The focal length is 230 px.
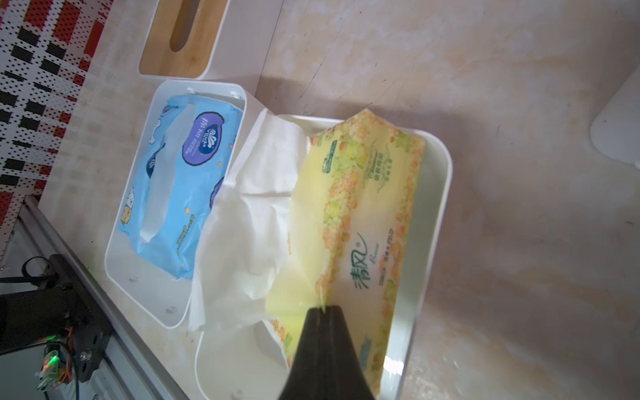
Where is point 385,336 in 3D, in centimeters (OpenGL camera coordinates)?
(2.8, -5.3, -9.6)

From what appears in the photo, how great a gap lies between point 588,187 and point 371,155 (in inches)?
5.41

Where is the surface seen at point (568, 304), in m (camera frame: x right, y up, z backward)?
(0.141, -0.056, -0.129)

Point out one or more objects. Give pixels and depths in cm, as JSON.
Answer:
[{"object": "loose white sheet", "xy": [248, 224], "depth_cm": 13.1}, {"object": "yellow tissue pack", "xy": [368, 207], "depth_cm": 9.9}]

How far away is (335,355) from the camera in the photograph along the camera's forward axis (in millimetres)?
68

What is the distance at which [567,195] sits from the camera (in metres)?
0.134

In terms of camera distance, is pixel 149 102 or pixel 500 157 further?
pixel 149 102

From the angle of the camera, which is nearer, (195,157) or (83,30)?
(195,157)

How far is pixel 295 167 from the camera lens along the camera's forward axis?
0.435 feet

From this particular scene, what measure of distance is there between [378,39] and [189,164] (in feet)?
0.625

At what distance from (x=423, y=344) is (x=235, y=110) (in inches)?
8.24

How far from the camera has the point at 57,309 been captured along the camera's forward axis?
30.3 cm

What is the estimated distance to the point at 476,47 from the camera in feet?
0.541

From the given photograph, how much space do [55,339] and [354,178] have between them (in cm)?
45.3

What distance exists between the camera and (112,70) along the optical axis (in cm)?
39.6

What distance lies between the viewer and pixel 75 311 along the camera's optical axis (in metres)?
0.311

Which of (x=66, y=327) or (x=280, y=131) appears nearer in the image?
(x=280, y=131)

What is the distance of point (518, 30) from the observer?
0.509 feet
